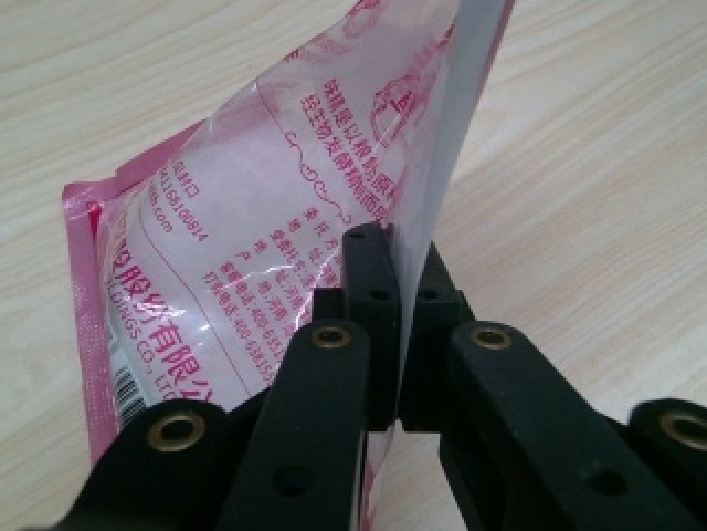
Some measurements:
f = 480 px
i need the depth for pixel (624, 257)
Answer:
around 196 mm
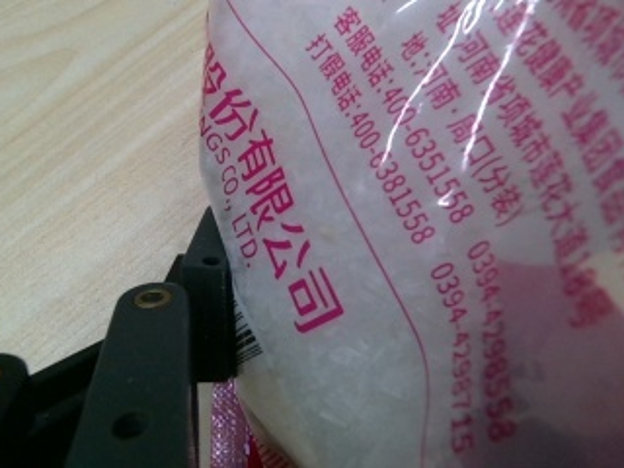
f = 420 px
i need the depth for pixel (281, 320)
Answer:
around 70 mm
